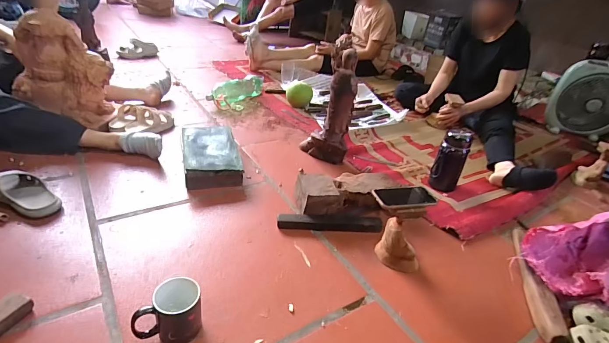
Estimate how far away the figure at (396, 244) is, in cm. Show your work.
Edges: (388, 218), (412, 272)
Real size: about 14.9 cm
Size in the image = sqrt((412 - 388)^2 + (272 - 218)^2) = 59 px
Focal length: about 340 px
Depth = focal length * real size / size in the image = 340 * 14.9 / 59 = 85.9 cm
